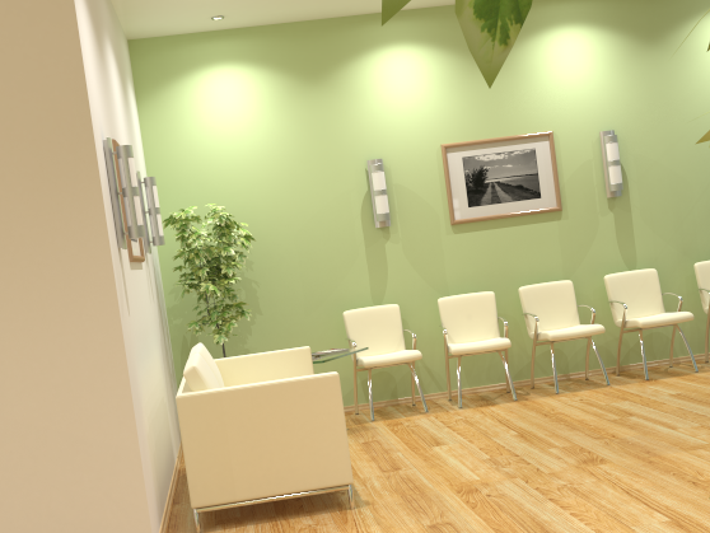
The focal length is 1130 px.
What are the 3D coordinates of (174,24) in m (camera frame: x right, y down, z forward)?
(-1.44, -1.93, 9.15)

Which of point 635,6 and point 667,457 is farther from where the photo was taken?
point 635,6

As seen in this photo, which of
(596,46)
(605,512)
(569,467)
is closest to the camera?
(605,512)

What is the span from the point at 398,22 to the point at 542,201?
78.0 inches

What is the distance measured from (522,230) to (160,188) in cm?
313

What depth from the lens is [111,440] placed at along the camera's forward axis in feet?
17.9

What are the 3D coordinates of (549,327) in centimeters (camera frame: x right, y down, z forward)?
(166, 53, 965)

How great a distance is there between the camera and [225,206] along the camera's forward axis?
31.4 ft

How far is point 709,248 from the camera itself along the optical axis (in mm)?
10077

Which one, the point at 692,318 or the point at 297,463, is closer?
the point at 297,463

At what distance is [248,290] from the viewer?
960cm

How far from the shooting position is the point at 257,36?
31.6ft

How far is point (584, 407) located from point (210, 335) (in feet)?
10.6

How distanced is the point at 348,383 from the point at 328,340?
16.2 inches

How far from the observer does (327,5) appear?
30.2 feet

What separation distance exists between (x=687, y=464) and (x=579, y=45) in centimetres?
493

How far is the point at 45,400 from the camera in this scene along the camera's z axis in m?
5.41

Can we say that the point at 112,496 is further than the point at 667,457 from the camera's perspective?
No

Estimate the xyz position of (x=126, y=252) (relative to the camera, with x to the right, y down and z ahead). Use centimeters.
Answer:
(-128, -8, 634)

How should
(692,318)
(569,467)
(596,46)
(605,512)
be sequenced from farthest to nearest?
(596,46) > (692,318) > (569,467) > (605,512)

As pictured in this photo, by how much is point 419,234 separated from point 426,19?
1.84m

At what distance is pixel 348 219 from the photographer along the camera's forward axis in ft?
31.8

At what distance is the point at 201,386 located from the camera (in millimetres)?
6027
